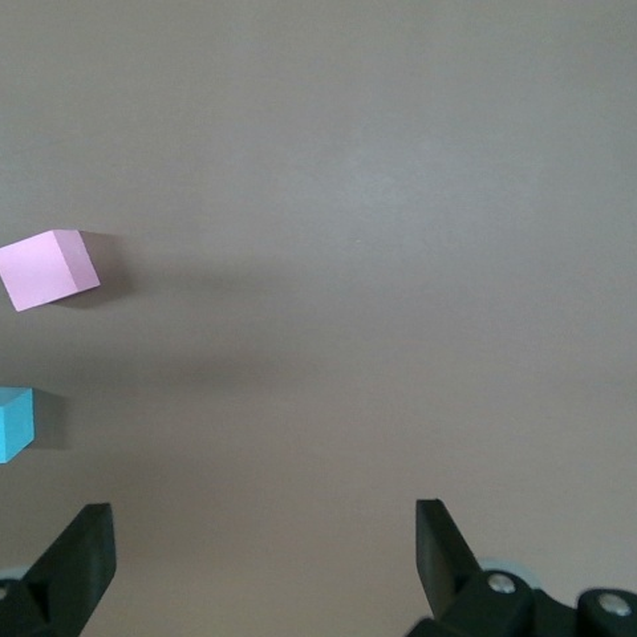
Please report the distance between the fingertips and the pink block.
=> 38.5 cm
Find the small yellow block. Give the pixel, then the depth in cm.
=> I'd need a view that shows the small yellow block, and this one doesn't.
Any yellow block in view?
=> no
